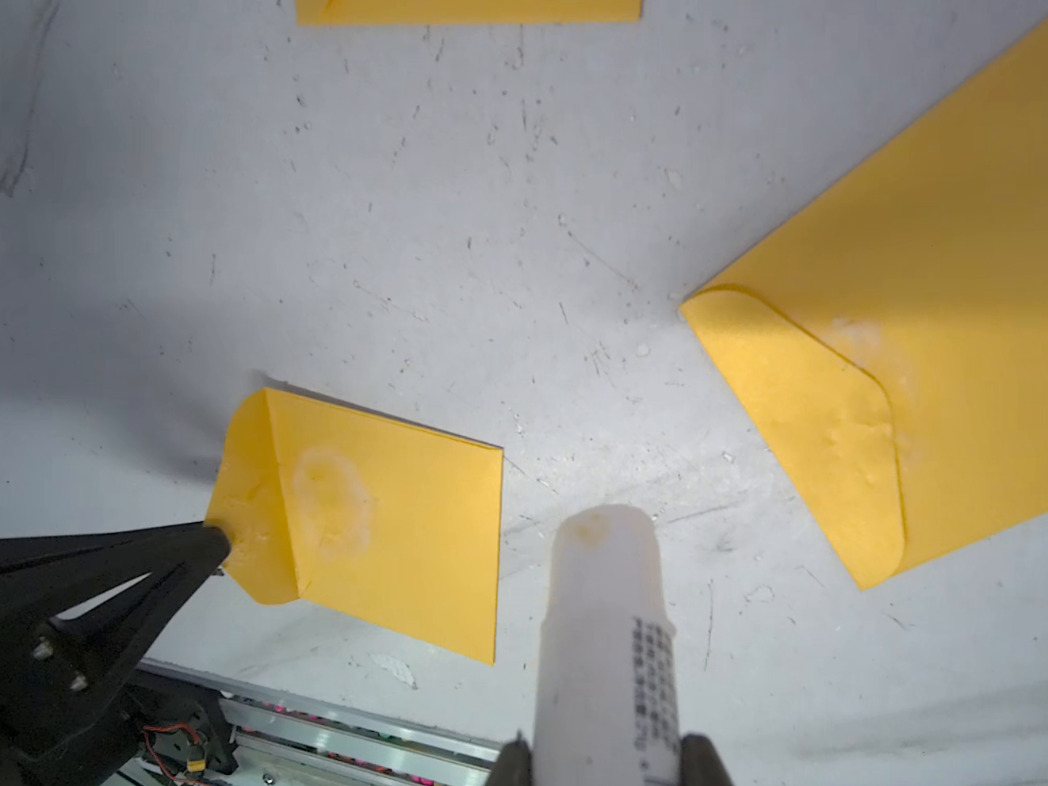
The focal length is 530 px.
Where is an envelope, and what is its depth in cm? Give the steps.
Position in the image: (977, 345)
Edge pixels: (886, 145), (1046, 511)
Span in pixels = sqrt((1046 - 886)^2 + (511 - 145)^2) = 399 px
Physical span: about 10.8 cm
Distance = focal length * physical span / span in pixels = 530 * 10.8 / 399 = 14.3 cm
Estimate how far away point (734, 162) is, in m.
0.149
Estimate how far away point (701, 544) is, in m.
0.199
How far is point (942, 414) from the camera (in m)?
0.156
